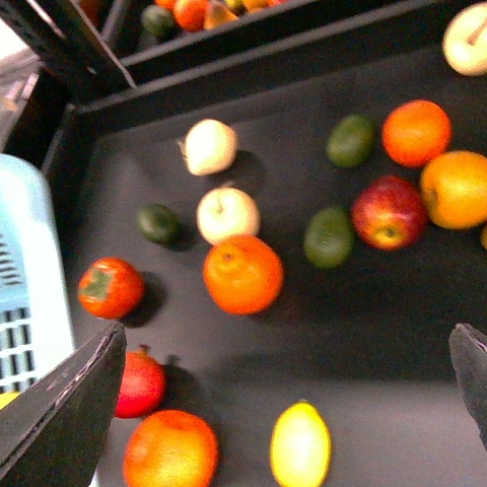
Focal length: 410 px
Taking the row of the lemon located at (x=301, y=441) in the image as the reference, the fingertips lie above it.
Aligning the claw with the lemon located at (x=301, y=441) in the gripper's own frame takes 4.0 centimetres to the right and 27.9 centimetres down.
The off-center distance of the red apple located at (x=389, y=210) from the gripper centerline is 14.1 centimetres to the right.
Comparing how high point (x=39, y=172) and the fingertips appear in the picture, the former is higher.
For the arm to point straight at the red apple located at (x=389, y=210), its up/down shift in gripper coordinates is 11.5 centimetres down.
